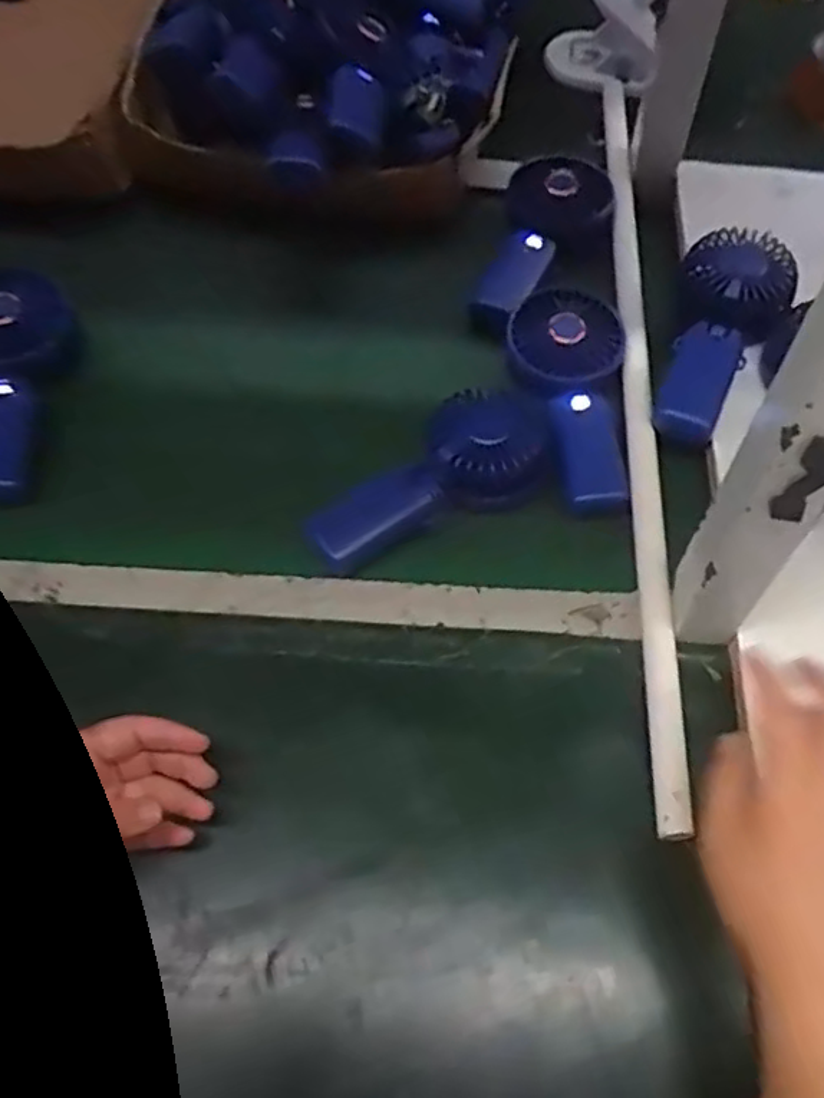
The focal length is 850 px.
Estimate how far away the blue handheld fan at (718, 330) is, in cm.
63.2
